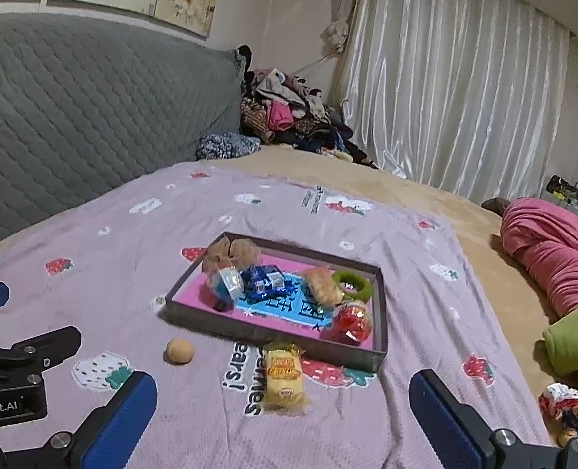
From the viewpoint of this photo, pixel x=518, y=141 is 2.24 m away.
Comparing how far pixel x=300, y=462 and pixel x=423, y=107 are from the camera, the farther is pixel x=423, y=107.
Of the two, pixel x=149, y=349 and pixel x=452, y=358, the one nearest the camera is pixel x=149, y=349.
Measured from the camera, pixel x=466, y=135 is 2.34 m away.
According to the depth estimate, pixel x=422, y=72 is 2.20 m from the camera.
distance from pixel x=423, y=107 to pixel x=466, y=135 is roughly 0.47 m
